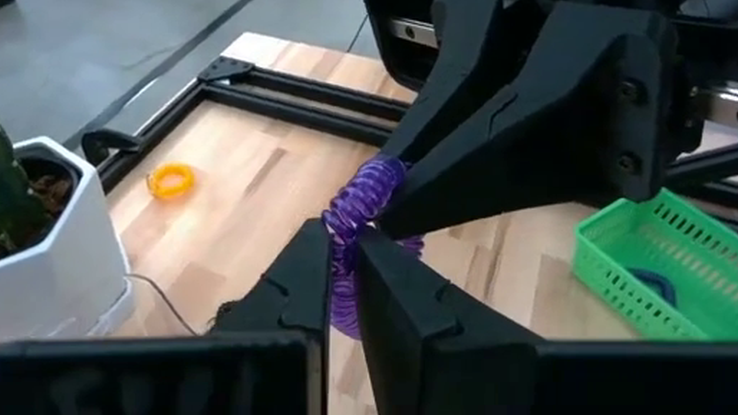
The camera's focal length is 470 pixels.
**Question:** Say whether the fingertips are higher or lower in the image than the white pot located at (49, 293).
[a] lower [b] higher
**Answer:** b

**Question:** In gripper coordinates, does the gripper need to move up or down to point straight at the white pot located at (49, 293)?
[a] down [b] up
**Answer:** a

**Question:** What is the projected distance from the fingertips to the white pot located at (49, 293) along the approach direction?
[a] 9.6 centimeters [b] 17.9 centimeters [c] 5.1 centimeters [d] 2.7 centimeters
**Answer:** b

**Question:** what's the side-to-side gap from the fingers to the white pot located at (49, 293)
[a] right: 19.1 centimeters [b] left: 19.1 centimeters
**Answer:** b

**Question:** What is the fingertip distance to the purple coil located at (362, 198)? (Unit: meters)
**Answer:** 0.011 meters

